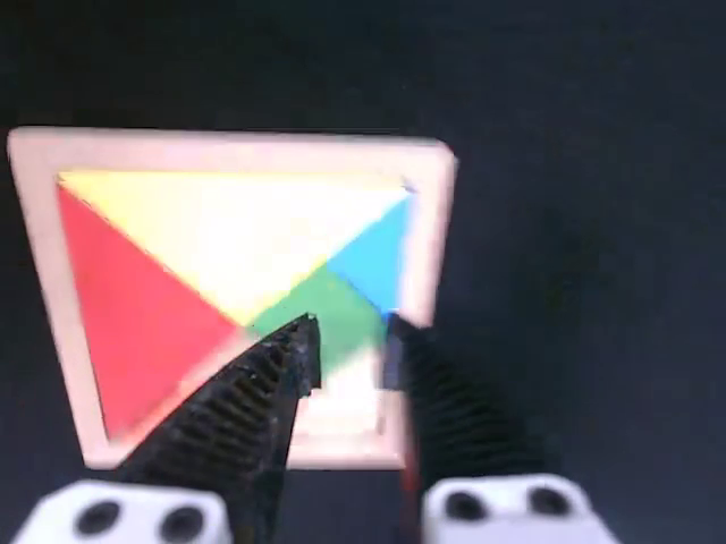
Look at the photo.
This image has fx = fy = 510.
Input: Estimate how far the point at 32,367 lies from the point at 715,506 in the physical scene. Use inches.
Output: 11.4
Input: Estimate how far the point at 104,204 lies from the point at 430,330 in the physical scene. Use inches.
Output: 4.3
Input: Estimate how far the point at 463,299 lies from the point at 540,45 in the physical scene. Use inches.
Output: 3.2
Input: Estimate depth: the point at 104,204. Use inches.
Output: 5.8
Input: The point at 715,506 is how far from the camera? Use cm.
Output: 23.5
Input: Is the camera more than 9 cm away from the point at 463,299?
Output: yes
